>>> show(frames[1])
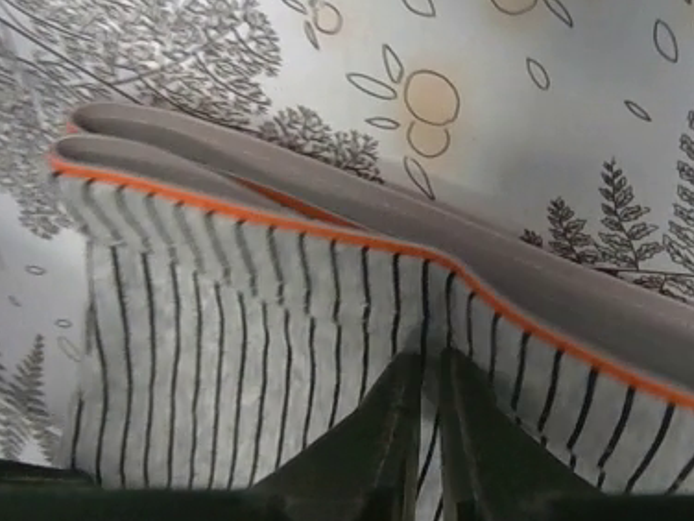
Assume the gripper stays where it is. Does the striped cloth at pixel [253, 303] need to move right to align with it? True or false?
true
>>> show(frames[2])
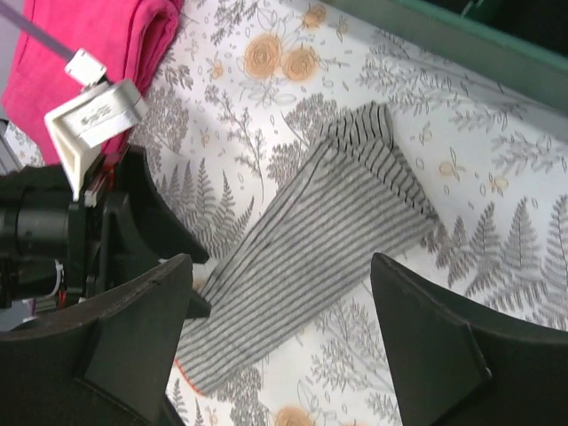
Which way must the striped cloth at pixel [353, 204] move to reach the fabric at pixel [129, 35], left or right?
left
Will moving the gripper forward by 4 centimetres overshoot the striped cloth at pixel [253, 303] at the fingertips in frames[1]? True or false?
true
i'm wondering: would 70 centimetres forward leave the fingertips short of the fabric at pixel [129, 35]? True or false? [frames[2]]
false
